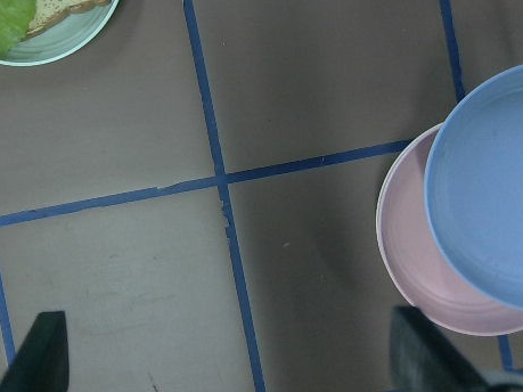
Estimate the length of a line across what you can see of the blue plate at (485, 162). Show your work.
Actual span ≈ 19.0 cm
Edge pixels: (484, 82), (484, 293)
Span in pixels = 293 − 82 = 211 px
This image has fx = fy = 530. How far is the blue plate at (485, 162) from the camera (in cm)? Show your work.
Distance = focal length × actual span ÷ span in pixels = 530 × 19.0 ÷ 211 = 47.7 cm
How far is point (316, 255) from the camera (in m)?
0.522
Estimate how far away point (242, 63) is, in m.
0.522
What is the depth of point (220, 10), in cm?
52.2
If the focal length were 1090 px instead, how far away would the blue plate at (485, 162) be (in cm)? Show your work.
Distance = focal length × actual span ÷ span in pixels = 1090 × 19.0 ÷ 211 = 98.2 cm
